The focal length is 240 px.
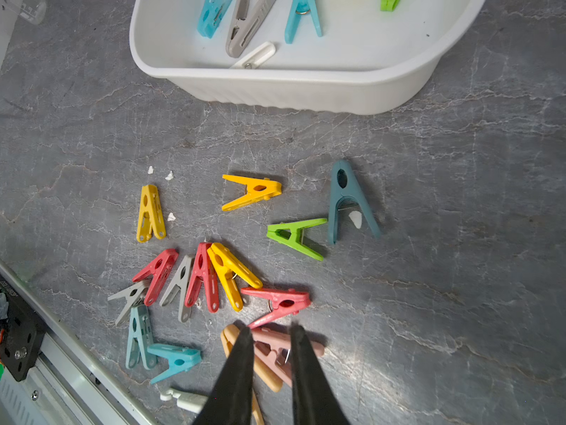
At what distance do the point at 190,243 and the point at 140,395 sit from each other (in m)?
0.148

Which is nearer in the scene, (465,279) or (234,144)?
(465,279)

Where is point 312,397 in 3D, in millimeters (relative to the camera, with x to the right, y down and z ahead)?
(8, 45, 65)

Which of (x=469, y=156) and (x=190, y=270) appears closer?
(x=469, y=156)

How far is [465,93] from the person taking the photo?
0.166m

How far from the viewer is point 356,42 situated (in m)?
0.189

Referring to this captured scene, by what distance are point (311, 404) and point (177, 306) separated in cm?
20.0

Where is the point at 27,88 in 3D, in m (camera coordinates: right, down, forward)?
(-0.429, -0.193, 0.366)

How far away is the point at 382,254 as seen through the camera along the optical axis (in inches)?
6.80

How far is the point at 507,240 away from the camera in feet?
0.499

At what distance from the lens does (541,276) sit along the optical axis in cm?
14.6

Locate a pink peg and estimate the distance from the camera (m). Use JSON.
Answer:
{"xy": [275, 350], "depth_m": 0.177}

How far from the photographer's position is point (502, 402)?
0.146m

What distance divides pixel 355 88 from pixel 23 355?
0.447m

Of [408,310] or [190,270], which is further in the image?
[190,270]

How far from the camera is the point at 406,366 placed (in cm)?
16.2

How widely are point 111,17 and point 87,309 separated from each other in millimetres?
359

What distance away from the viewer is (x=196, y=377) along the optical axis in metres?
0.212
